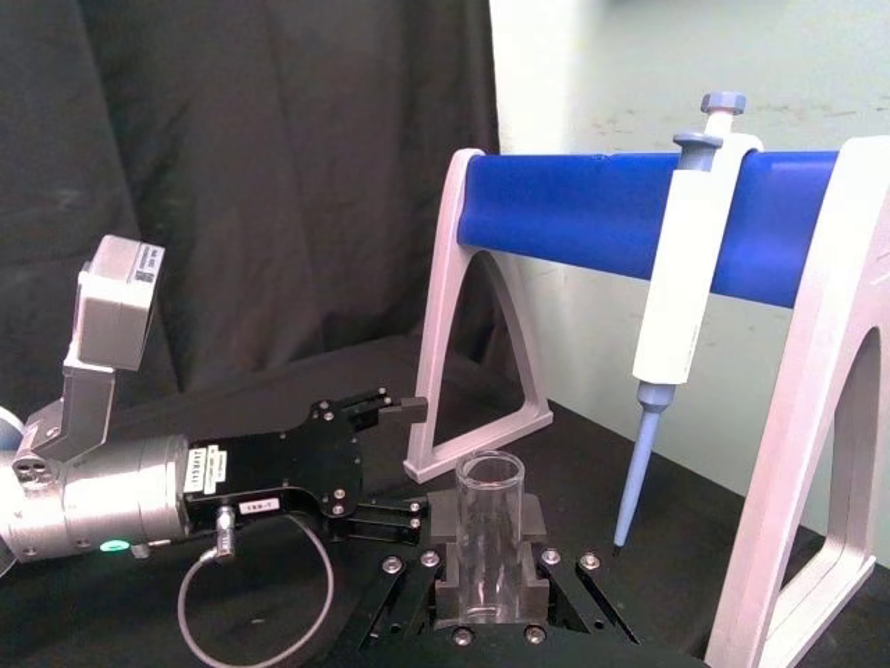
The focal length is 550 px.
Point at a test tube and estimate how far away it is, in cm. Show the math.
Position in the image: (490, 473)
Endpoints: (458, 537), (520, 537)
Apparent size = 520 - 458 = 62 px
Physical size ≈ 1.6 cm
Distance = focal length · physical size / apparent size = 550 · 1.6 / 62 = 14.2 cm
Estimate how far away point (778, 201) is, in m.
0.248
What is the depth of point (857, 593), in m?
0.347
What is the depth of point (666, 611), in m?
0.355
